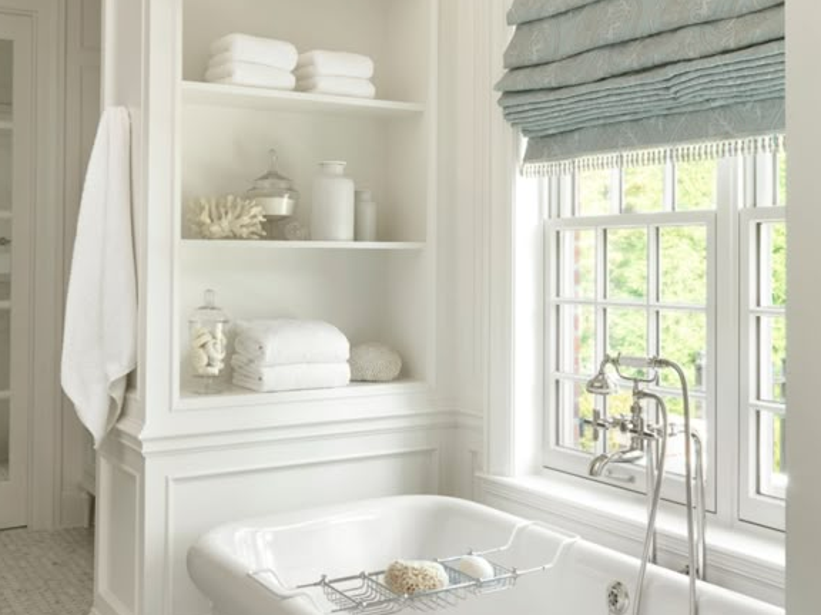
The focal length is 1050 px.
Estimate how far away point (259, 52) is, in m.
3.012
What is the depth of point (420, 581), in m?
2.277
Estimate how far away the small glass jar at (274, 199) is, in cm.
314.3
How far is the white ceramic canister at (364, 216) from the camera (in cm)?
335.9
